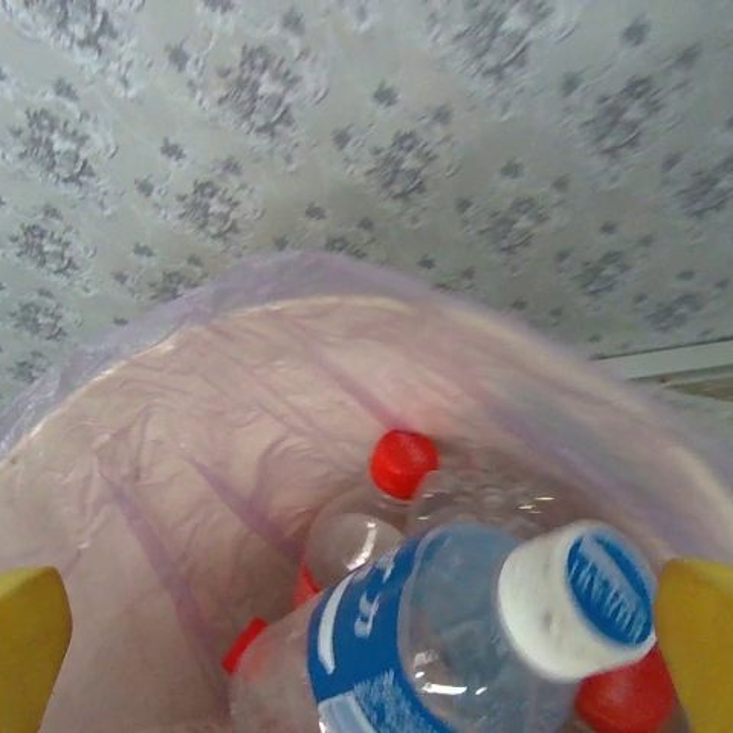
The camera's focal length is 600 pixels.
Prompt: Toward the bin at (x=165, y=466), does the blue-capped bottle need to move up or down in the image?
a: down
b: up
Response: b: up

Prompt: Compared with the blue-capped bottle, is the bin at (x=165, y=466) on the right or the left in the picture?
a: left
b: right
Response: a: left

Prompt: When the bin at (x=165, y=466) is the comparison point, does the blue-capped bottle sit closer to the camera or farther from it?
a: closer
b: farther
Response: a: closer

